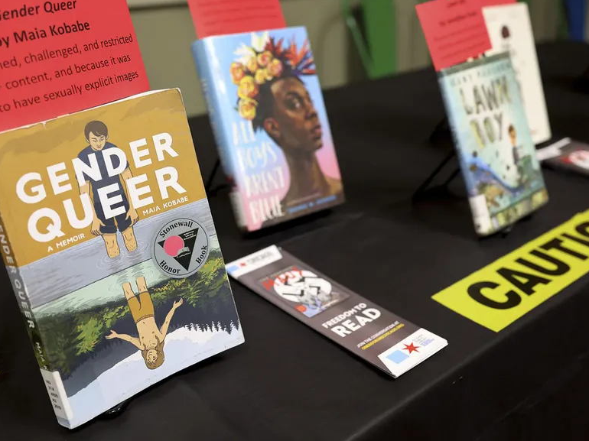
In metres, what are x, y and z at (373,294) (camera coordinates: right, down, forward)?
(0.11, 0.10, 0.77)

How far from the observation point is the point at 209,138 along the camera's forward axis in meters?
1.28

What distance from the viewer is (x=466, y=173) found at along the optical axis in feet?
2.84

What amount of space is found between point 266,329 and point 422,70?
1.43 m

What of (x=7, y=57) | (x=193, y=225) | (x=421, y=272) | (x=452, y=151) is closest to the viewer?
(x=7, y=57)

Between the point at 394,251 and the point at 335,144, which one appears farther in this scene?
the point at 335,144

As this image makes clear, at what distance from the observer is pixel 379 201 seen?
1.04 metres

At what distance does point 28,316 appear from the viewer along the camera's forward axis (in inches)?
20.8

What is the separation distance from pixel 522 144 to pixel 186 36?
1495 mm

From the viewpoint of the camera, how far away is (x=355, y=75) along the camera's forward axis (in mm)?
2704

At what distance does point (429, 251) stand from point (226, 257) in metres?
0.31

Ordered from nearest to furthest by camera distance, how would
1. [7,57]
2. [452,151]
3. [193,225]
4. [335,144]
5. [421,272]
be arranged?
[7,57], [193,225], [421,272], [452,151], [335,144]

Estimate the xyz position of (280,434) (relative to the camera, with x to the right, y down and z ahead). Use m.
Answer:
(-0.01, 0.21, 0.56)

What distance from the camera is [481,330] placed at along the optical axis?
70 cm

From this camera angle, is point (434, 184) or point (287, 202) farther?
point (434, 184)

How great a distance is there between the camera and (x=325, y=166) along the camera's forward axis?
96 cm

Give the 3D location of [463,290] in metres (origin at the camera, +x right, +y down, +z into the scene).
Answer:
(0.23, 0.10, 0.78)

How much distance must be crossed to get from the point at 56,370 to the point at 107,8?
0.38 m

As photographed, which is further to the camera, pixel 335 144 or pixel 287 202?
pixel 335 144

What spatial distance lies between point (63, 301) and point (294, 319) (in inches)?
11.8

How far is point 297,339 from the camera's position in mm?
692

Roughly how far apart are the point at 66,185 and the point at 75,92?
0.10 m

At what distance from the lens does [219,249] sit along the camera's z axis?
65 centimetres
